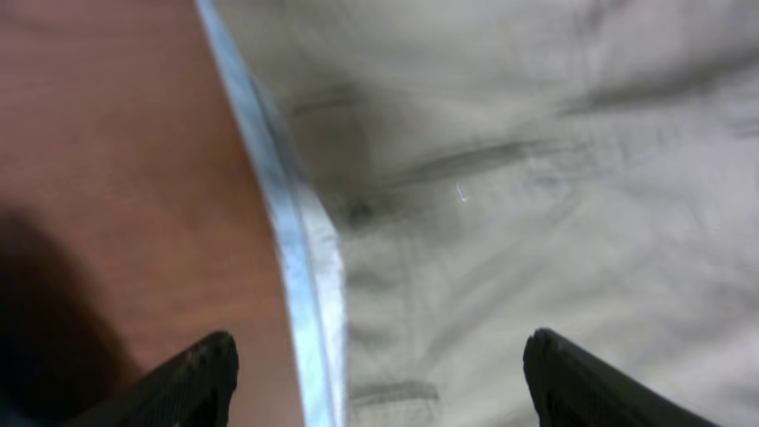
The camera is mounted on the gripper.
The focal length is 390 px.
Operator: How much more must the gripper move forward for its fingers to be level with the cloth at (525,131) (cm)? Round it. Number only.
Robot: 19
Operator: How far laterally do the gripper fingers have to travel to be aligned with the cloth at (525,131) (cm)? Round it. Number only. Positive means right.
Robot: +10
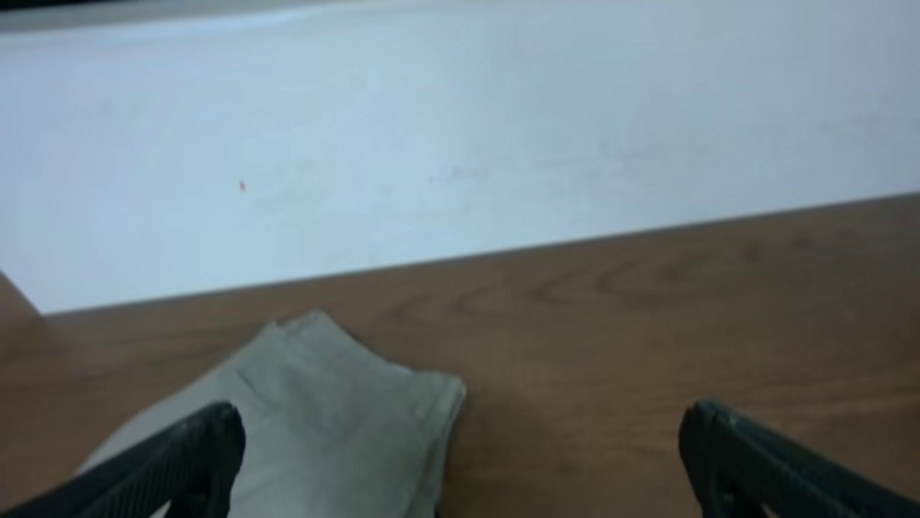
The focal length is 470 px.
Operator: How much more must the gripper move forward for its fingers to be level with the cloth at (347,415) (cm)? Round it. Number only.
Robot: 22
Operator: How far laterally do the gripper fingers have to travel to be aligned with the cloth at (347,415) (cm)? Round it. Number only. Use signs: + is right.
Robot: -10
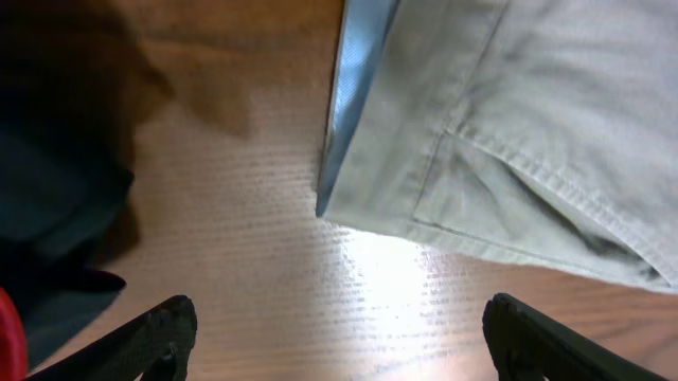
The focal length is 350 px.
Operator: How much more must the gripper move forward for its fingers to be level with the cloth at (512,159) (cm)? Round it. Number only.
Robot: 8
Operator: How far laterally do the gripper fingers have to travel to be aligned with the cloth at (512,159) (cm)? Round it. Number only. Use signs: + is right.
Robot: +8
